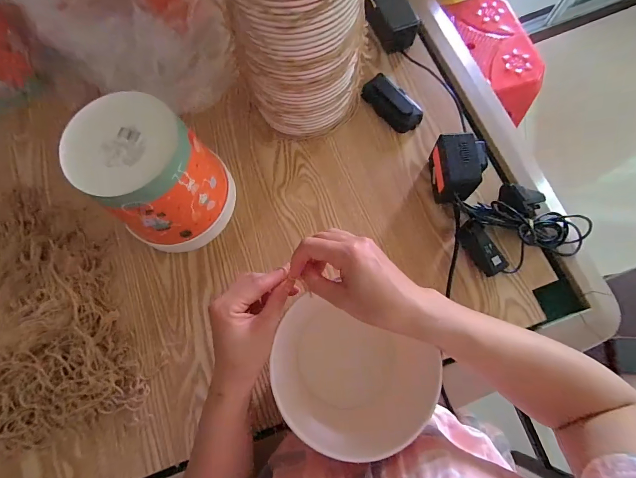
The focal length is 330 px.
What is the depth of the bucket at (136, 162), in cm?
42.4
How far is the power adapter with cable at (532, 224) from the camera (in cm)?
45.8
